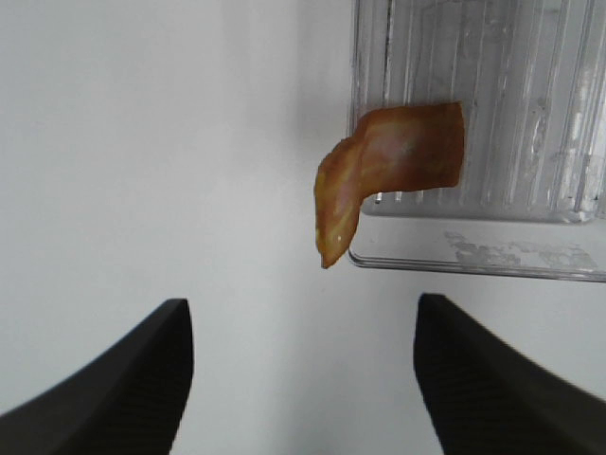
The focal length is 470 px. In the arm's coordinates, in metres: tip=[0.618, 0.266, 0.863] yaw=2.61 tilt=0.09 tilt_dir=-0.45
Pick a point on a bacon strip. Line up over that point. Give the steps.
Bacon strip: pixel (402, 149)
Where the gripper would land: (311, 248)
Gap right in the image ≈ 0.040 m
Gap up in the image ≈ 0.017 m
Image right, in the arm's axes = (cos(yaw), sin(yaw)) = (cos(2.61), sin(2.61)) = (-0.862, 0.507)
Image up, in the arm's axes = (-sin(yaw), cos(yaw)) = (-0.507, -0.862)
Move = gap right × image right + gap up × image up = 0.040 × (-0.862, 0.507) + 0.017 × (-0.507, -0.862) = (-0.043, 0.006) m
Target = tip + move = (0.618, 0.266) + (-0.043, 0.006) = (0.575, 0.272) m
Length of the move = √((-0.043)² + 0.006²) = 0.043 m
Already lined up (within 0.02 m)? 0.043 ≥ 0.02, so no
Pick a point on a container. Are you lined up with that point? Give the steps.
Container: pixel (523, 62)
Where the gripper would land: (311, 248)
Gap right in the image ≈ 0.092 m
Gap up in the image ≈ 0.059 m
Image right, in the arm's axes = (cos(yaw), sin(yaw)) = (cos(2.61), sin(2.61)) = (-0.862, 0.507)
Image up, in the arm's axes = (-sin(yaw), cos(yaw)) = (-0.507, -0.862)
Move = gap right × image right + gap up × image up = 0.092 × (-0.862, 0.507) + 0.059 × (-0.507, -0.862) = (-0.109, -0.004) m
Target = tip + move = (0.618, 0.266) + (-0.109, -0.004) = (0.509, 0.262) m
Length of the move = √((-0.109)² + (-0.004)²) = 0.109 m
Lined up (within 0.02 m)? 0.109 ≥ 0.02, so no
